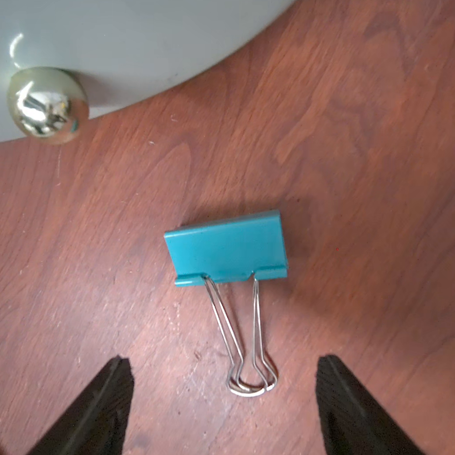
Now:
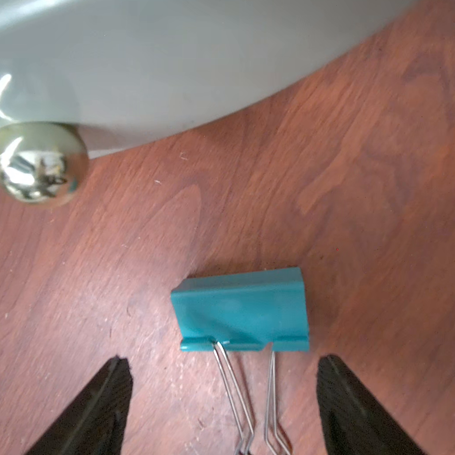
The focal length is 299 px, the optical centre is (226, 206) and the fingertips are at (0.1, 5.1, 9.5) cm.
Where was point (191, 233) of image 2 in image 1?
[182, 187]
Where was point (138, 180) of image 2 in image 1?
[134, 142]
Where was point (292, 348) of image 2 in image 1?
[273, 276]
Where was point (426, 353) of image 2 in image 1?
[392, 279]
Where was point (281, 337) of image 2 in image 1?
[262, 267]
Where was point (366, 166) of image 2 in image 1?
[334, 116]
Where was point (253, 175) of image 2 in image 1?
[235, 131]
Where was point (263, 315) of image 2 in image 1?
[246, 249]
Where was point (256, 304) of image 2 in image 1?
[240, 239]
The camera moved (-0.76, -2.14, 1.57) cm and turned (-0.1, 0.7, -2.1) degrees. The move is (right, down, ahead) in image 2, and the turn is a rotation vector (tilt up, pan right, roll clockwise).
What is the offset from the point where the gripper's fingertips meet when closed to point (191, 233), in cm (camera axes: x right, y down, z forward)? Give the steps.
In image 1: (182, 187)
Lens distortion: small
Corrected for the turn = (182, 187) rotated by (0.1, -0.7, 2.1) degrees = (179, 185)
Shift in y = 185 - 233 = -48 px
Pixels from centre = 185 - 206 = -21 px
Depth = (focal length * move down - pixels from centre * move ahead) / shift = (299 * (-2.14) - (-21) * 1.57) / (-48) = (-639.86 - (-32.97)) / (-48) = -606.89 / (-48) = 12.6 cm
Right of the camera = (x - centre x) * depth / focal length = (191 - 226) * 12.6 / 299 = -1.5 cm
Down from the camera = (y - centre y) * depth / focal length = (233 - 206) * 12.6 / 299 = 1.1 cm
From the fingertips = (right, down, depth) - fingertips = (-1.5, 1.1, 12.6) - (0.1, 5.1, 9.5) = (-1.6, -4.0, 3.1) cm
Between the fingers? no
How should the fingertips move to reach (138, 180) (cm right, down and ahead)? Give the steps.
In image 1: (134, 142)
Lens distortion: small
Corrected for the turn = (134, 142) rotated by (0.1, -0.7, 2.1) degrees = (132, 138)
Shift in y = 138 - 180 = -42 px
Pixels from centre = 138 - 206 = -68 px
Depth = (focal length * move down - pixels from centre * move ahead) / shift = (299 * (-2.14) - (-68) * 1.57) / (-42) = (-639.86 - (-106.76)) / (-42) = -533.1 / (-42) = 12.7 cm
Right of the camera = (x - centre x) * depth / focal length = (138 - 226) * 12.7 / 299 = -3.7 cm
Down from the camera = (y - centre y) * depth / focal length = (180 - 206) * 12.7 / 299 = -1.1 cm
From the fingertips = (right, down, depth) - fingertips = (-3.7, -1.1, 12.7) - (0.1, 5.1, 9.5) = (-3.8, -6.2, 3.2) cm
Between the fingers? no
